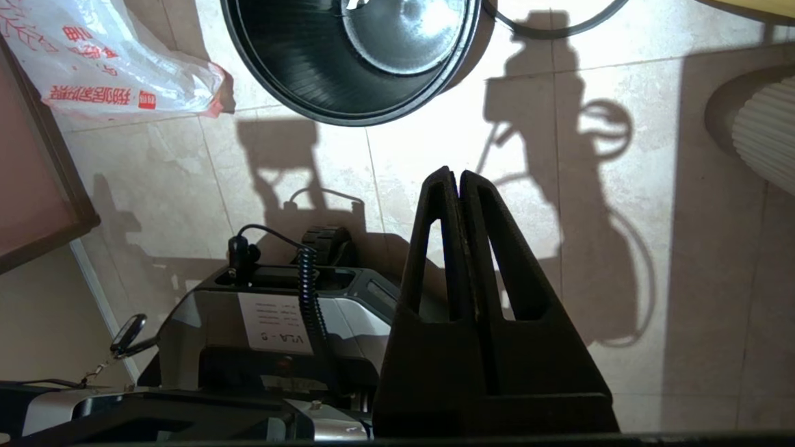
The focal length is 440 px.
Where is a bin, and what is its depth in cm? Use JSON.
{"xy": [348, 29], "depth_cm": 67.6}
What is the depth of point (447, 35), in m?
0.658
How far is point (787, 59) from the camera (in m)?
0.612
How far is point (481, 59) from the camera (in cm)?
67.4
